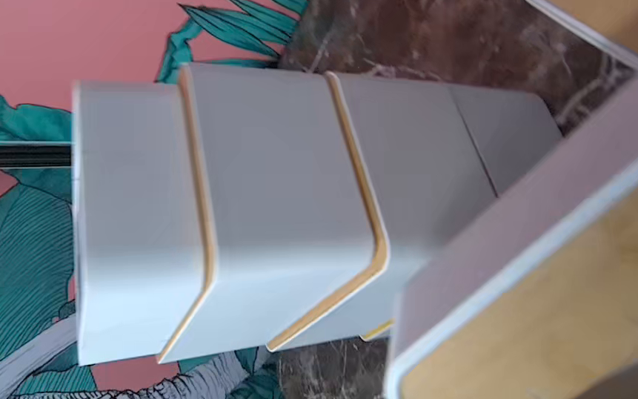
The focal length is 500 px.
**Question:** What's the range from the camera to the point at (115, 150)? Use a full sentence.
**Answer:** The distance between the lens and the point at (115, 150) is 25.0 cm.

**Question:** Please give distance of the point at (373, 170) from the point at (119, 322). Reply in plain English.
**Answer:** Straight-line distance, the point at (373, 170) to the point at (119, 322): 16.5 cm.

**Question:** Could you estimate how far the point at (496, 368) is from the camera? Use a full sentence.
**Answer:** In camera coordinates, the point at (496, 368) has a depth of 17.5 cm.

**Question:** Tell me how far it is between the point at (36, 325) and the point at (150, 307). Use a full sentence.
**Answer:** A straight line from the point at (36, 325) to the point at (150, 307) would be 68.2 cm long.

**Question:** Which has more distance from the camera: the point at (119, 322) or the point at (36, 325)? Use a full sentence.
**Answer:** Of the point at (36, 325) and the point at (119, 322), the more distant from the viewpoint is the point at (36, 325).

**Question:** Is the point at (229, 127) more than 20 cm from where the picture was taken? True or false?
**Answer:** True.

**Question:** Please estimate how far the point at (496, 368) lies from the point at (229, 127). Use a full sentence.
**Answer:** Measured point to point, the point at (496, 368) and the point at (229, 127) are 17.1 cm apart.

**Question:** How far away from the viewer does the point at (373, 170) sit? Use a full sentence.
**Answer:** From where the picture was taken, the point at (373, 170) is about 29.8 cm away.

